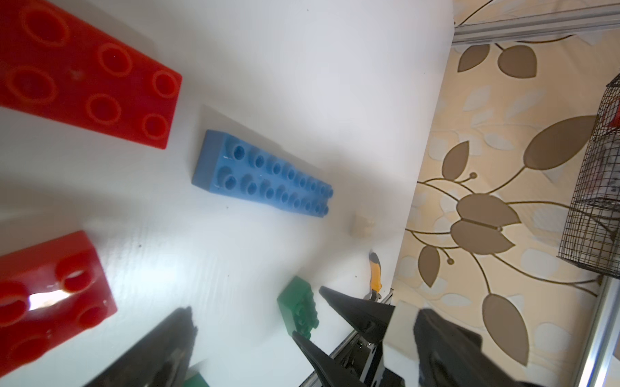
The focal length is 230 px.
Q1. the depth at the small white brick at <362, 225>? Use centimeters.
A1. Around 33.5 cm.

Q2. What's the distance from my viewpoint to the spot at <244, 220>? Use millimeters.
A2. Around 168 mm.

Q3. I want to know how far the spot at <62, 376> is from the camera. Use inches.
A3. Around 4.0 in.

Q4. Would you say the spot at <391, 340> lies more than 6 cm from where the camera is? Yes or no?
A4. Yes.

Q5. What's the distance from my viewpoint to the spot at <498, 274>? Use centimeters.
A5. Around 59.1 cm.

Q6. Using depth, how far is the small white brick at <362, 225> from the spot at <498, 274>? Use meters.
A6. Around 0.497 m.

